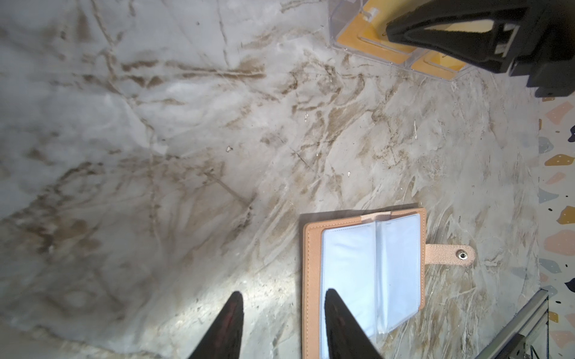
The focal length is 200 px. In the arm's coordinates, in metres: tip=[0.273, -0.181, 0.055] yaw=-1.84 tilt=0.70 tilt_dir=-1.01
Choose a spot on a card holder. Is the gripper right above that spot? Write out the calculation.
Card holder: at (370, 267)
Where the gripper would land: (252, 270)
Error right in the picture ≈ 0.102 m
Error up in the picture ≈ -0.011 m
Picture right, in the arm's axes = (cos(yaw), sin(yaw)) = (cos(-1.84), sin(-1.84)) = (-0.266, -0.964)
Picture up, in the arm's axes = (-sin(yaw), cos(yaw)) = (0.964, -0.266)
Move = error right · picture right + error up · picture up = 0.102 · (-0.266, -0.964) + (-0.011) · (0.964, -0.266) = (-0.038, -0.095) m
New position = tip + move = (0.273, -0.181) + (-0.038, -0.095) = (0.235, -0.276) m
Length of the move = √((-0.038)² + (-0.095)²) = 0.102 m
Lined up (within 0.02 m)? 0.102 ≥ 0.02, so no
